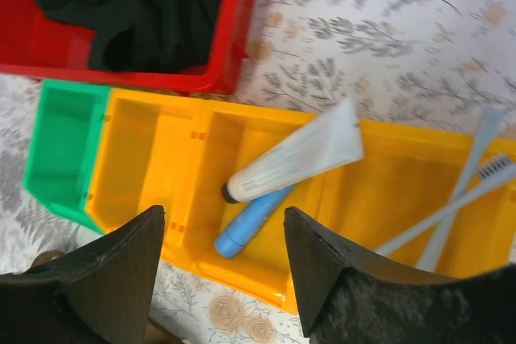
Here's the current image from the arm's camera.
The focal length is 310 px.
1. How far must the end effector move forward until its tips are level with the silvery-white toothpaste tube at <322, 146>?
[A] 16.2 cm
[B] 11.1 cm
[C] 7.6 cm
[C] 7.6 cm
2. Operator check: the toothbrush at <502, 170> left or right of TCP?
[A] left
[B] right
[B] right
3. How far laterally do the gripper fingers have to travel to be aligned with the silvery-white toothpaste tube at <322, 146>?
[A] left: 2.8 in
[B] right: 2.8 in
[B] right: 2.8 in
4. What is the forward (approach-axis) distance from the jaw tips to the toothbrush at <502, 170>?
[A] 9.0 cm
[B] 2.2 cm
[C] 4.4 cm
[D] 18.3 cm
[C] 4.4 cm
